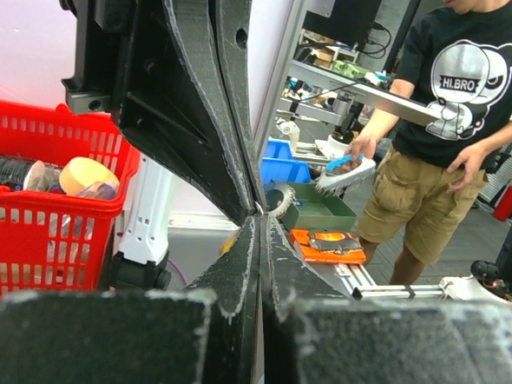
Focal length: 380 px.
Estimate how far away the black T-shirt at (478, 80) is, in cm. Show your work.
Real span ≈ 40.4 cm
Edges: (433, 11), (506, 123)
Span in the image = √((506 - 433)² + (123 - 11)²) = 134 px
Distance = focal length × real span / span in the image = 380 × 40.4 / 134 = 114.6 cm
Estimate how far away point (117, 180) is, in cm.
73.1
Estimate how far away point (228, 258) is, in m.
0.10
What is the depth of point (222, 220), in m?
0.96
